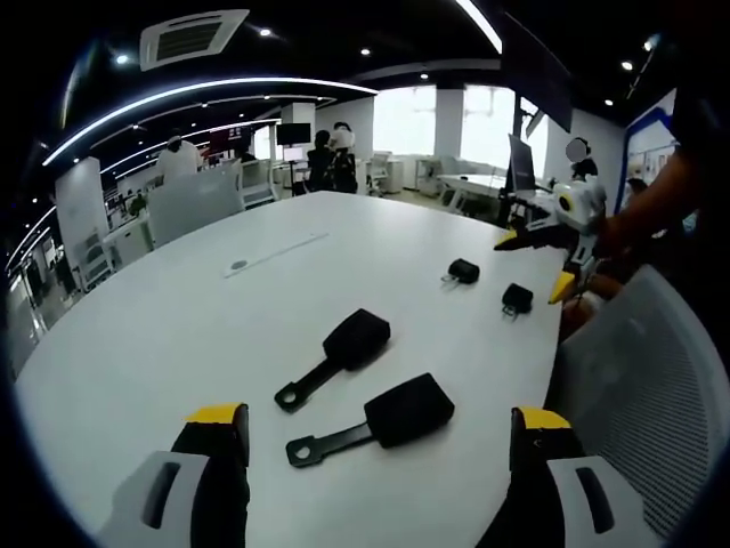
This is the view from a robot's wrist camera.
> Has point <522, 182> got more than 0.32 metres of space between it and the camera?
yes
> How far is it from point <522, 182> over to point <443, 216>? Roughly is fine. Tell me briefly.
Estimated: 0.40 metres.
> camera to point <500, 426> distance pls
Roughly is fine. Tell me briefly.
I'd estimate 0.20 metres.
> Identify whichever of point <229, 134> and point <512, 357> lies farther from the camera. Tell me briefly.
Point <229, 134>.
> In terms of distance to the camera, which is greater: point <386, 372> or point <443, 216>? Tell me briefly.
point <443, 216>
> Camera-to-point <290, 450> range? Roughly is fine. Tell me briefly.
Maybe 0.18 metres.
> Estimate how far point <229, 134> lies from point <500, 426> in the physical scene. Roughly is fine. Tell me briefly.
Roughly 3.87 metres in a straight line.
